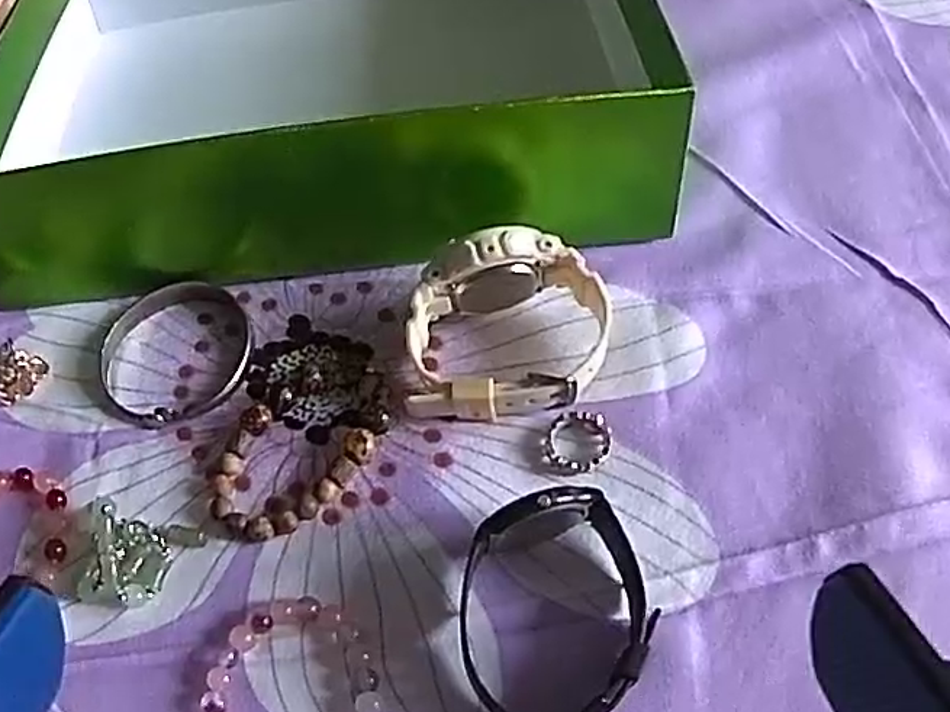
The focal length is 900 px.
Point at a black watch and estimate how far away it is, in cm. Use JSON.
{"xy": [557, 508], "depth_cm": 24.5}
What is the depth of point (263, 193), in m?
0.302
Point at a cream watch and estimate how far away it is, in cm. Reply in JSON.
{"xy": [501, 266], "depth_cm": 29.2}
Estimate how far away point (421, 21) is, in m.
0.438
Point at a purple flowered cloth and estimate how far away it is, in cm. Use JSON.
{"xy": [928, 305], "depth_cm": 31.1}
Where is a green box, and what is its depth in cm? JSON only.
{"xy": [387, 63], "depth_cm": 41.8}
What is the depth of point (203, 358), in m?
0.320
